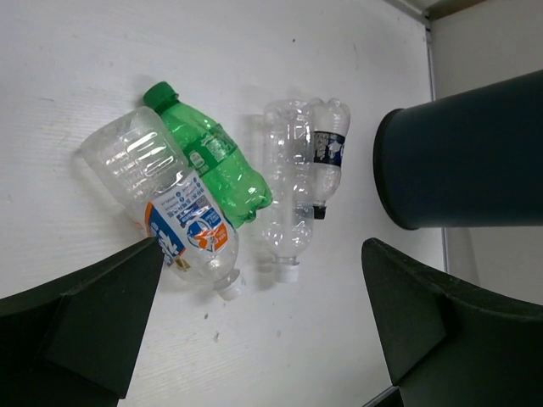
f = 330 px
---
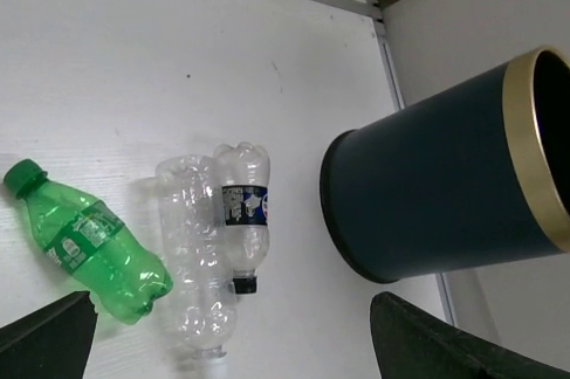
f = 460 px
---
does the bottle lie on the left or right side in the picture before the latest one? left
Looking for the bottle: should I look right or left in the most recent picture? left
